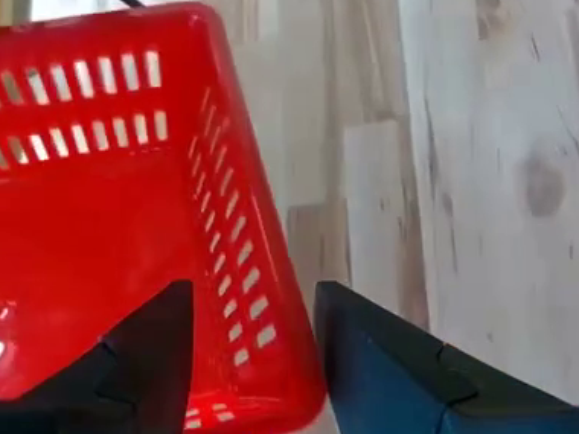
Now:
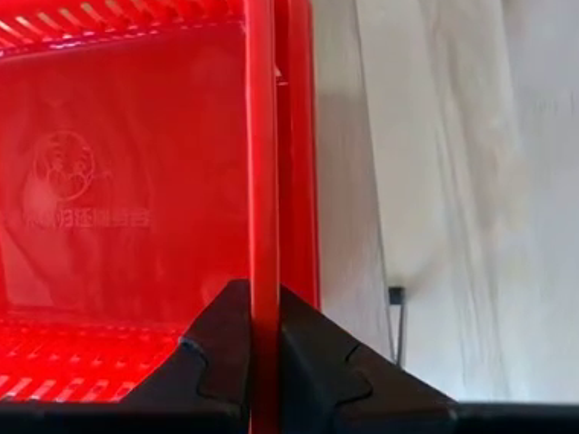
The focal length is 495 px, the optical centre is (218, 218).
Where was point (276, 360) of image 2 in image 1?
on the gripper
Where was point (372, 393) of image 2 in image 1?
on the gripper
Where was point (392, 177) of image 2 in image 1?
hidden
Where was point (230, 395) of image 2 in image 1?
on the gripper
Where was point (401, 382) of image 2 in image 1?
on the gripper
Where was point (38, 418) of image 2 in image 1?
on the gripper
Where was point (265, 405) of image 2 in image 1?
on the gripper
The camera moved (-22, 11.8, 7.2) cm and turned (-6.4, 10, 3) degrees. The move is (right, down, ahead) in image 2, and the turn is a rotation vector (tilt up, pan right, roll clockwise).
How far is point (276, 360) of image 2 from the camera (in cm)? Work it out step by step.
In image 1: it moves with the camera, so can't triangulate
Depth by eye ≈ 8.5 cm
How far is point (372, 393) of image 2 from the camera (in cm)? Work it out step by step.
In image 1: it moves with the camera, so can't triangulate
Depth by eye ≈ 6.0 cm
